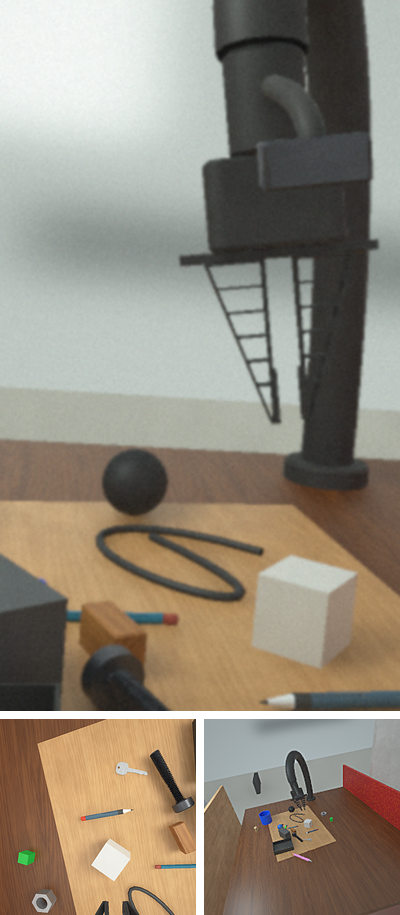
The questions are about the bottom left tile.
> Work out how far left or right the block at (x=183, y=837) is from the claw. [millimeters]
right 110
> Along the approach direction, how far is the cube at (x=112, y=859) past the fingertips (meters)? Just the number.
0.090
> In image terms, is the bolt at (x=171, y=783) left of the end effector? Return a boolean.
False
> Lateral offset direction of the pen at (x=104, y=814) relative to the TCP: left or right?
left
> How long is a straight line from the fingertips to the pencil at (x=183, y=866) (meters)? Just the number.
0.163
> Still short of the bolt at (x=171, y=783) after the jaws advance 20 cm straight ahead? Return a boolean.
False
